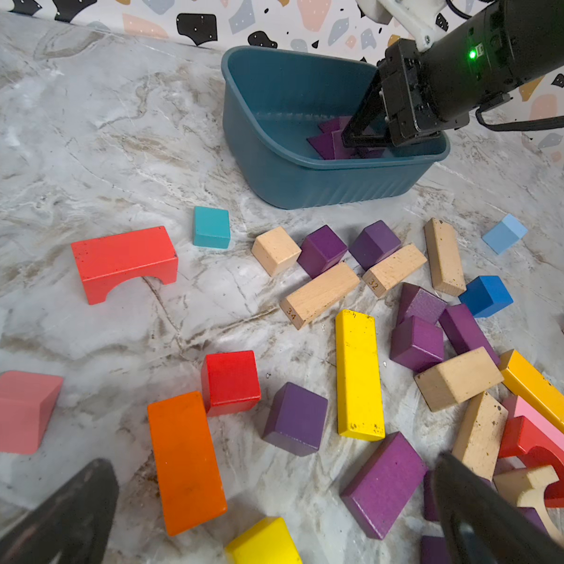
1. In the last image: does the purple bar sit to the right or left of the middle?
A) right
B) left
A) right
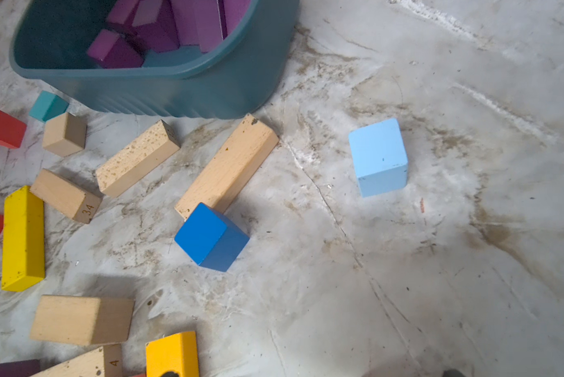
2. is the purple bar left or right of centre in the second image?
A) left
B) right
A) left
